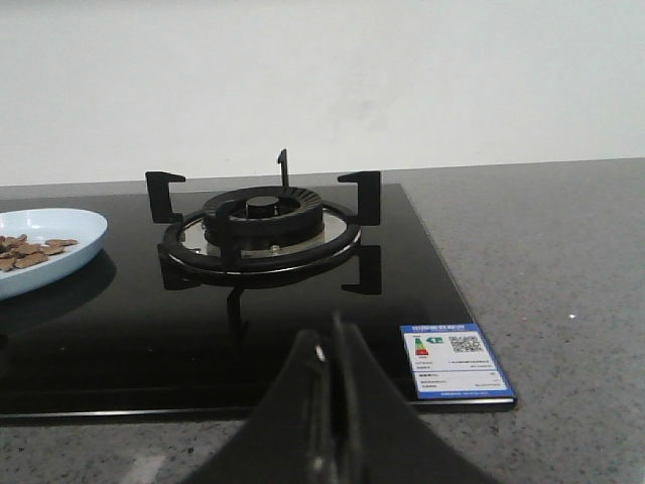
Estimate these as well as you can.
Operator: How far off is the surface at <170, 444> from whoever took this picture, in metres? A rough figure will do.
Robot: Approximately 0.23 metres.
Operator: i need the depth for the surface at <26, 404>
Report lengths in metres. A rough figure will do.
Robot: Somewhere near 0.26 metres.
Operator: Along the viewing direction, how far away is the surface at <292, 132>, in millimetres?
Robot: Roughly 708 millimetres from the viewpoint.
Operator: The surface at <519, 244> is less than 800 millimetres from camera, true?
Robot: Yep.
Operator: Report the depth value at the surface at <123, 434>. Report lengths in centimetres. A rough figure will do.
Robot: It's 24 centimetres away.
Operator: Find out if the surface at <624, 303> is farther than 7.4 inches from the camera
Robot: Yep.
